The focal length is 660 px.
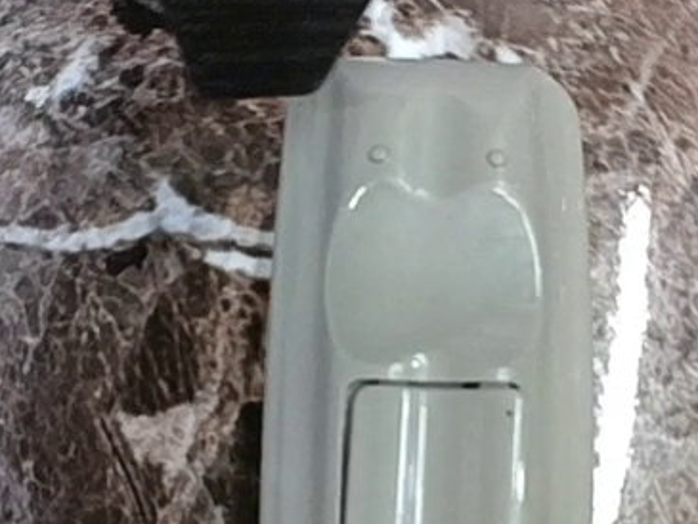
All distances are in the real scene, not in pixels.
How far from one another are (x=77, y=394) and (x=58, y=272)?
24mm

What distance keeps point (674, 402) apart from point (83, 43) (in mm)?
140

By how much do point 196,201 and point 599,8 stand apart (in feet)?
0.301

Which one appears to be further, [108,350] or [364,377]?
[108,350]

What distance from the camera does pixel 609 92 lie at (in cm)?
12.0

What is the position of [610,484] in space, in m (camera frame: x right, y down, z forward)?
(0.044, 0.037, 0.099)

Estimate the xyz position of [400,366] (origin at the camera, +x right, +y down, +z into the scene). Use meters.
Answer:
(0.007, 0.014, 0.085)

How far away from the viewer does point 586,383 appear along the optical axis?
8.9cm

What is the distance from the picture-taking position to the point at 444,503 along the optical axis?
7.8 centimetres

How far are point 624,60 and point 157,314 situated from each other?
103 millimetres

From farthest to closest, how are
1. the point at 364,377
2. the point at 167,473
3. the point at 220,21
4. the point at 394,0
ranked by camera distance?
the point at 394,0 > the point at 167,473 > the point at 364,377 > the point at 220,21

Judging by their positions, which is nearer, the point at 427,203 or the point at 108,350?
the point at 427,203

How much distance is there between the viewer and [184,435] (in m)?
0.108

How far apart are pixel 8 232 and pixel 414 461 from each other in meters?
0.093

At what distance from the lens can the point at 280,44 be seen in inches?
2.69

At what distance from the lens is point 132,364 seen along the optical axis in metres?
0.112

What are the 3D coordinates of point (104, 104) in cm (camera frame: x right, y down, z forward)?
(-5.1, -3.3, 12.8)

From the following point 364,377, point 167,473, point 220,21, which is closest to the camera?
point 220,21

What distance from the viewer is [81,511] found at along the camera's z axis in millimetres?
105

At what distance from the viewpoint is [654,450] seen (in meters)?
0.100

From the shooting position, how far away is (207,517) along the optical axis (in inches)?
4.06

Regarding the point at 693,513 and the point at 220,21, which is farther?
the point at 693,513
